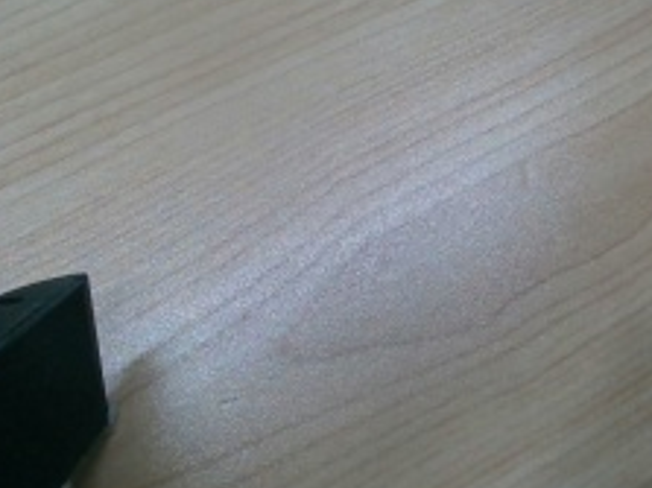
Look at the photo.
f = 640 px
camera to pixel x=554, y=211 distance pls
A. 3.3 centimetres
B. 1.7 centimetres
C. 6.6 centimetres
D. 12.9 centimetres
D.
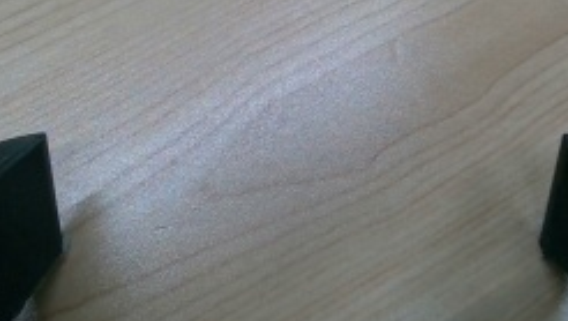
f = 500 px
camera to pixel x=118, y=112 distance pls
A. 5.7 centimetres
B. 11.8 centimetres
B.
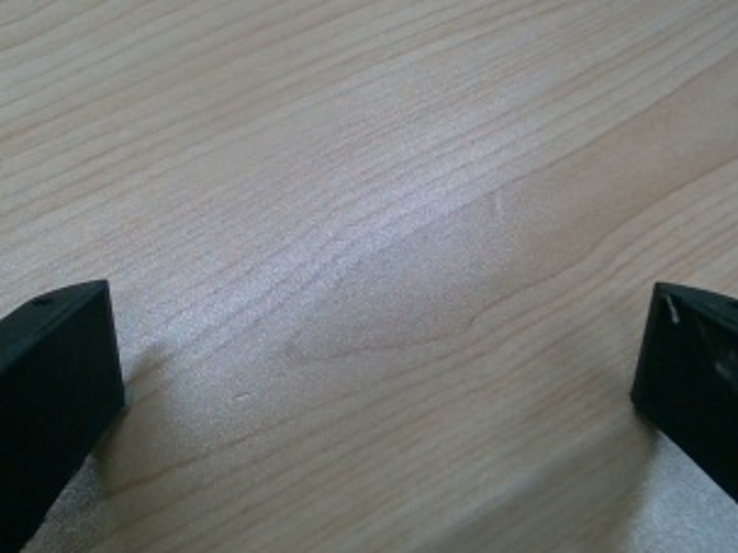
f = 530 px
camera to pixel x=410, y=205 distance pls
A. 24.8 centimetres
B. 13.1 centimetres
B.
